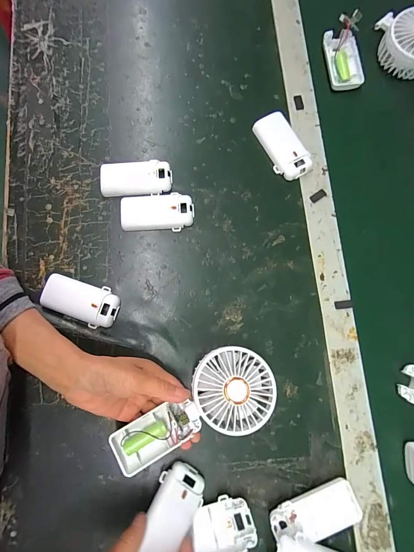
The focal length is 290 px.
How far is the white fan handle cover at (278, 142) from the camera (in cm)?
39.6
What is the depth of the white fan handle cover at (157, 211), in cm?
38.0
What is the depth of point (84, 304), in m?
0.352
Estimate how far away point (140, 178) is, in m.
0.385
